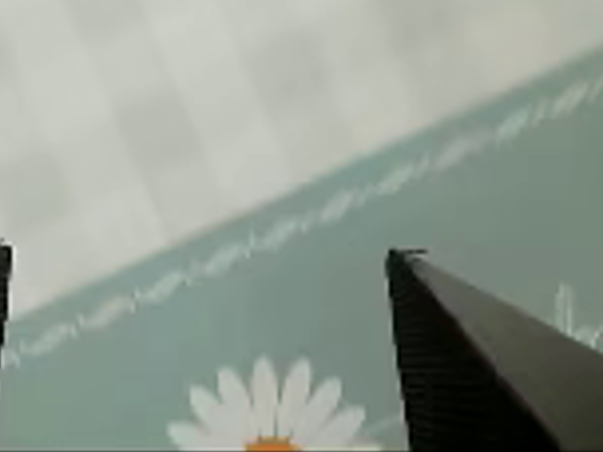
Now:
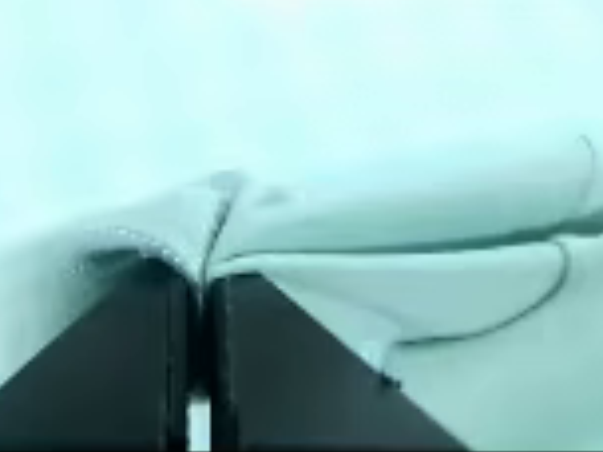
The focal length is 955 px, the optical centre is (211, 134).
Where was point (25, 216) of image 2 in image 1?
[117, 255]
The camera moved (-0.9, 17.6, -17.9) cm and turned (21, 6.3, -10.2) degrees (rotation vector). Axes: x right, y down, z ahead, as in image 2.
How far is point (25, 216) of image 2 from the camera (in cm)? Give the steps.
Same point in image 1: (117, 255)
Lens distortion: small
Corrected for the turn = (117, 255) rotated by (-21, -6.3, 10.2) degrees = (-67, 618)
Parallax in y = 618 - 216 = 402 px
Pixels from centre = 618 - 134 = 484 px
Depth = (focal length · move down - pixels from centre · move ahead) / parallax = (955 · 17.6 - 484 · (-17.9)) / 402 = (16808 - (-8663.6)) / 402 = 25471.6 / 402 = 63.4 cm
